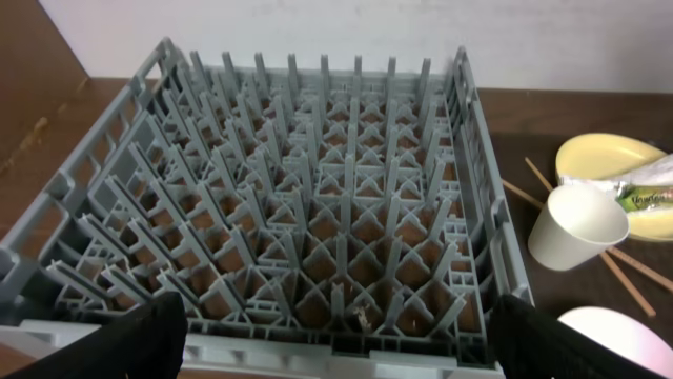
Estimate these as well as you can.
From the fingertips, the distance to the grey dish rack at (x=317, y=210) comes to 13.7 in.
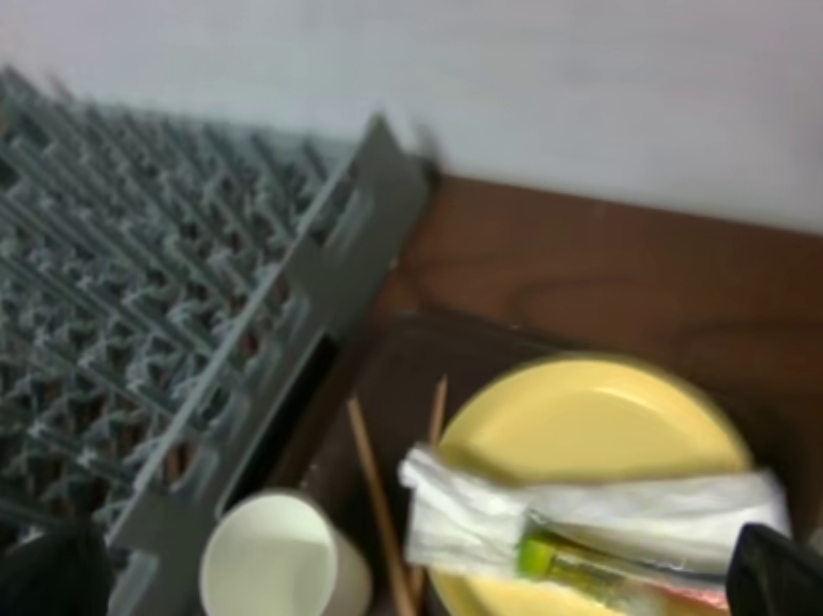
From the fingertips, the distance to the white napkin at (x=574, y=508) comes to 10.7 in.
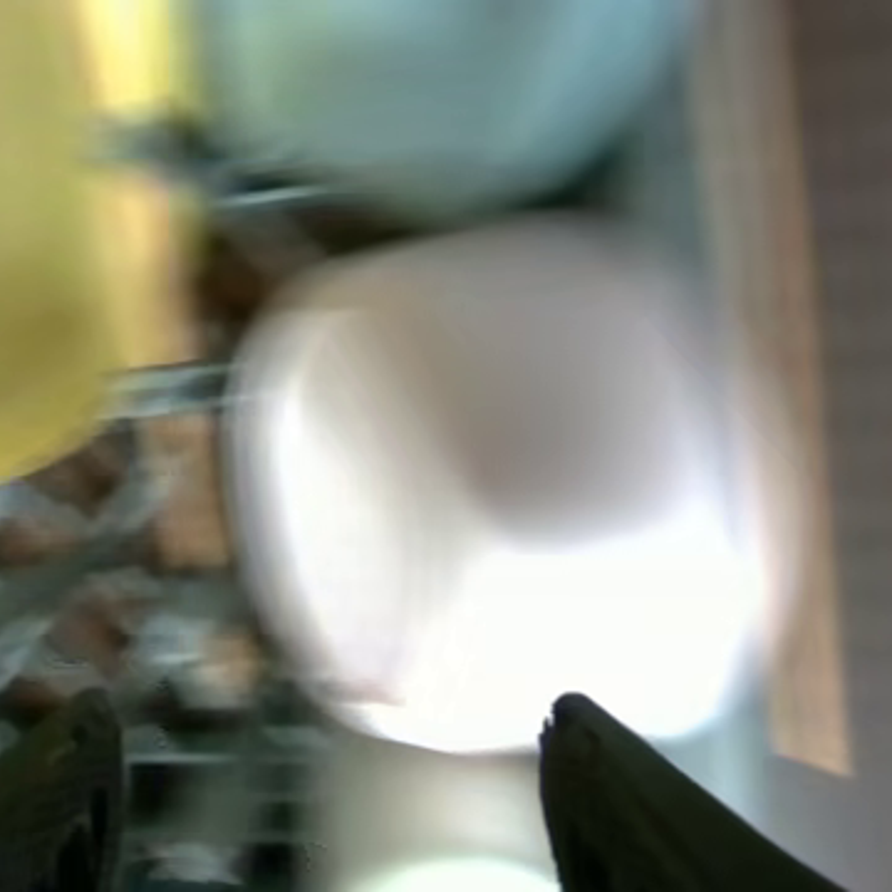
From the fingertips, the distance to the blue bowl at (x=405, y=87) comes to 7.5 in.
